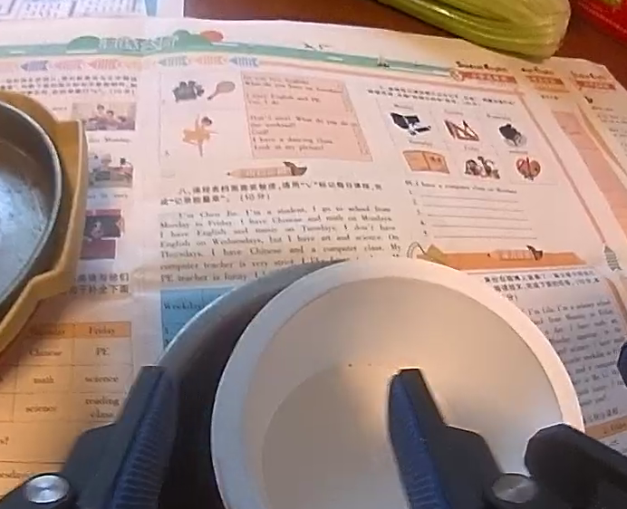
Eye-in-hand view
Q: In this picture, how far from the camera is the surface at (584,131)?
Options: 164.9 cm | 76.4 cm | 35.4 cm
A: 35.4 cm
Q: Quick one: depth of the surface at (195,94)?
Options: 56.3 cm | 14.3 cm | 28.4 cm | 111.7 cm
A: 28.4 cm
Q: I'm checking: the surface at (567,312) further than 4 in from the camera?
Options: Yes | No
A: Yes
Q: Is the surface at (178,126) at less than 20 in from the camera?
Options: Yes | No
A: Yes
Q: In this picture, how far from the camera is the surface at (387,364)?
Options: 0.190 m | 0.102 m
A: 0.190 m
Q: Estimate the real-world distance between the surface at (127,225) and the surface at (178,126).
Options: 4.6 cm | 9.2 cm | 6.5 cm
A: 6.5 cm
